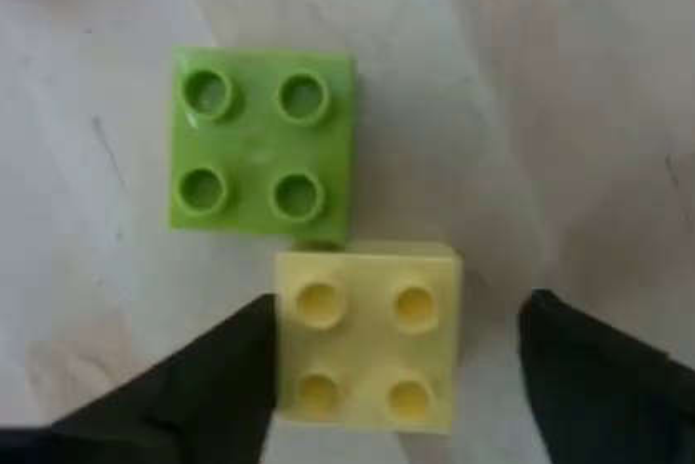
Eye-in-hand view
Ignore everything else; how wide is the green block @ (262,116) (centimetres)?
About 3.1 centimetres

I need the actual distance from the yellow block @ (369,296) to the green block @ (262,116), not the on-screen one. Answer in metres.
About 0.035 metres

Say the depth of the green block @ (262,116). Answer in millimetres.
About 91 millimetres

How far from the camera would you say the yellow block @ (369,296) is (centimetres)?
About 9.3 centimetres

